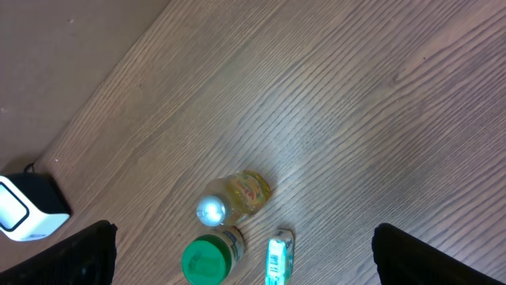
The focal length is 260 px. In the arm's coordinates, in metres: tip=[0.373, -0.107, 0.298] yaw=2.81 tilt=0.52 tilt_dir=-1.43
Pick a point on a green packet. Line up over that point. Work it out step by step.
Green packet: at (280, 249)
Where the gripper would land: (302, 171)
Offset right in the picture ≈ -0.026 m
Offset up in the picture ≈ -0.102 m
Picture right, in the arm's axes = (cos(yaw), sin(yaw)) = (cos(2.81), sin(2.81)) = (-0.946, 0.326)
Picture up, in the arm's axes = (-sin(yaw), cos(yaw)) = (-0.326, -0.946)
Move = offset right × picture right + offset up × picture up = -0.026 × (-0.946, 0.326) + (-0.102) × (-0.326, -0.946) = (0.058, 0.088) m
Target = tip + move = (0.373, -0.107) + (0.058, 0.088) = (0.431, -0.019) m
Length of the move = √(0.058² + 0.088²) = 0.105 m
Lined up before the move (within 0.02 m)? 0.105 ≥ 0.02, so no
